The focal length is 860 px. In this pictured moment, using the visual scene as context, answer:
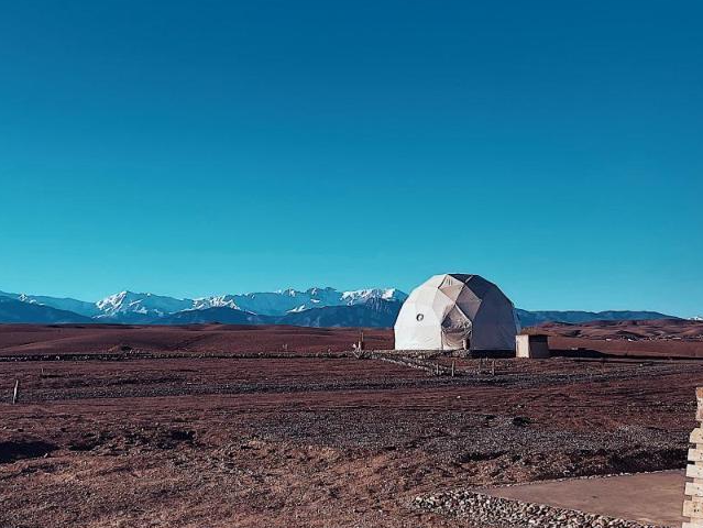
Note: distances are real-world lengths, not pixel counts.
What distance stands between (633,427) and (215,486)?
34.7 feet

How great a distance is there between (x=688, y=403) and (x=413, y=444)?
12727mm

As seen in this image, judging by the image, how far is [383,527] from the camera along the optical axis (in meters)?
10.3

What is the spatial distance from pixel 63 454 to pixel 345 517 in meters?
8.09

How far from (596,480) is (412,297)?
1835 inches

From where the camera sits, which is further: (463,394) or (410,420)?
(463,394)

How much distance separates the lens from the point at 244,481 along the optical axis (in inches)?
549

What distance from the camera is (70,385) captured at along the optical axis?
3323cm

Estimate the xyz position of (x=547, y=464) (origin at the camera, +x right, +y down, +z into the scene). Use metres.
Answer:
(3.25, 3.30, 14.38)

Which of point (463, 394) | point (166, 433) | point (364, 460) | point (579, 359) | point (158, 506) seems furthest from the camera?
point (579, 359)

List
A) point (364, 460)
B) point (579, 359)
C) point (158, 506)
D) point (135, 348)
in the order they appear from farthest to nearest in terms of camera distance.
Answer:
point (135, 348) > point (579, 359) > point (364, 460) > point (158, 506)

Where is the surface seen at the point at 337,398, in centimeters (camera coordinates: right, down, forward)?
(-42, 422, 2755)

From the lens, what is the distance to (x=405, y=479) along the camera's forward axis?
13.5 meters

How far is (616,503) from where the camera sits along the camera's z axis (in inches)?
426

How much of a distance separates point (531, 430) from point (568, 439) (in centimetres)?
179

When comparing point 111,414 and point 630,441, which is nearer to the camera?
point 630,441

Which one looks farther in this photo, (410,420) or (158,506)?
(410,420)

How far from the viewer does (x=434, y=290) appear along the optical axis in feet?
190

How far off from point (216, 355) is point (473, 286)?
56.8 ft

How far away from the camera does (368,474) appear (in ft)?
45.9

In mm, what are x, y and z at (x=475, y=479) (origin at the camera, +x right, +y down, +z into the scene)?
(1908, 3256, 13301)

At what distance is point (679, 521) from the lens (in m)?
9.61

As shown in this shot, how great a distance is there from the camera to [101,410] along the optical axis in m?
24.0
